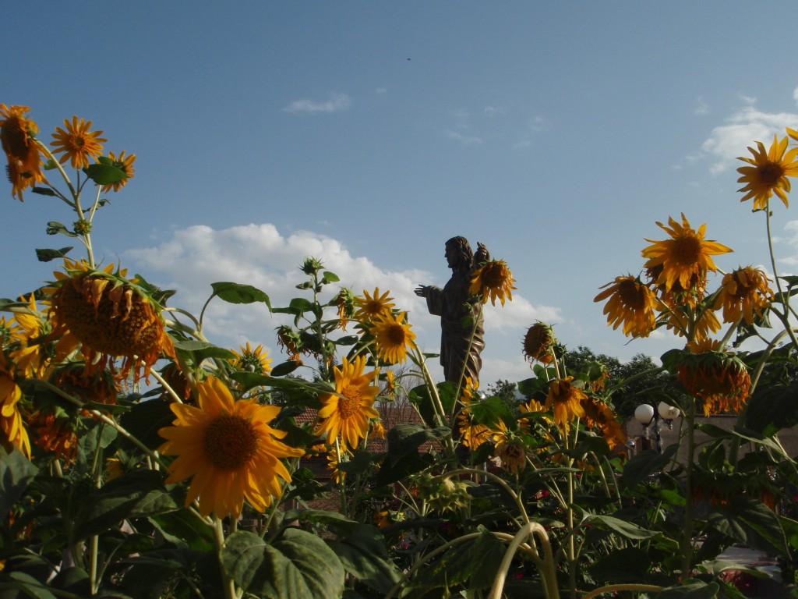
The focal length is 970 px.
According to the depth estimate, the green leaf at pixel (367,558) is 1.32 m from the camera.
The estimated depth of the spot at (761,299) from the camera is 1.79 m.
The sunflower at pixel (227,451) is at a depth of 1.22 m.
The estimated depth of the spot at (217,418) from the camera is 1.22 m.
